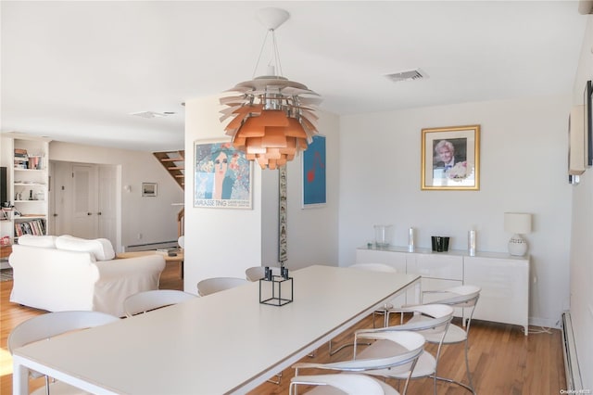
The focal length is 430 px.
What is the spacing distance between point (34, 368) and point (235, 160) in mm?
3165

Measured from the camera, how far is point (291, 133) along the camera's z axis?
2.28 meters

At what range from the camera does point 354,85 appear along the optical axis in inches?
163

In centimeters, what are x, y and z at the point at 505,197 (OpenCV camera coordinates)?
(231, 1, 478)

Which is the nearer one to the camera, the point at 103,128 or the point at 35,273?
the point at 35,273

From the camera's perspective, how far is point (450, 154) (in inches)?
200

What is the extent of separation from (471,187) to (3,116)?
6.17 m

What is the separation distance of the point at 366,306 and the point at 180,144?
7.27 m

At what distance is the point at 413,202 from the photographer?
533 centimetres

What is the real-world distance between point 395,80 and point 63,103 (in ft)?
12.3

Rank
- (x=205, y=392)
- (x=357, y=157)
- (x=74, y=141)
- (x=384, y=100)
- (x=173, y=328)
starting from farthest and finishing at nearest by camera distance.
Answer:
1. (x=74, y=141)
2. (x=357, y=157)
3. (x=384, y=100)
4. (x=173, y=328)
5. (x=205, y=392)

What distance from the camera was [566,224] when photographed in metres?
4.45

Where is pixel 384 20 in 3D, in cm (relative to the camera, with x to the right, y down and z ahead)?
(52, -105, 258)

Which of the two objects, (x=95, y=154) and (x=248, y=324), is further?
(x=95, y=154)

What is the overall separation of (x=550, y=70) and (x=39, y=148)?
329 inches

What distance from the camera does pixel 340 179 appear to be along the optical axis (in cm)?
588

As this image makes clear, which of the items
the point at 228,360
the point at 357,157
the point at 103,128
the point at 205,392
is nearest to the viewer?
the point at 205,392

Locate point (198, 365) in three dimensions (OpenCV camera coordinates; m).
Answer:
(-0.36, 0.62, 1.60)

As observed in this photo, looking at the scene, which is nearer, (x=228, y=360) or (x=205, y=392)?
(x=205, y=392)

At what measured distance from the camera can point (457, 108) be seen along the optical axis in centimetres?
504

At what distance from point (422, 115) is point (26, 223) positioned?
7.04 meters

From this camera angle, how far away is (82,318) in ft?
7.32

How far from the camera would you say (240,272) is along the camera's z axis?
464cm
